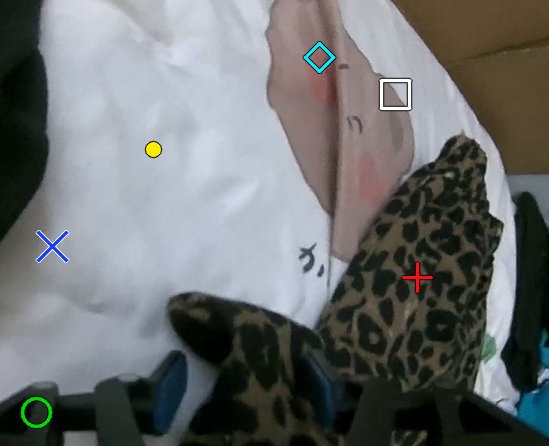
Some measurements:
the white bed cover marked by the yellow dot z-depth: 6in
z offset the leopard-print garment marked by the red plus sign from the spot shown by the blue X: 5in
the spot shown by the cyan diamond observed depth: 9in
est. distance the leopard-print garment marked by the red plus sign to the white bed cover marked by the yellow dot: 7in
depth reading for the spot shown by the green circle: 3in
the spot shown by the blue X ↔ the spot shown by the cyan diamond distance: 8in
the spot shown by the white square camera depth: 12in
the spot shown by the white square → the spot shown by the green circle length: 13in
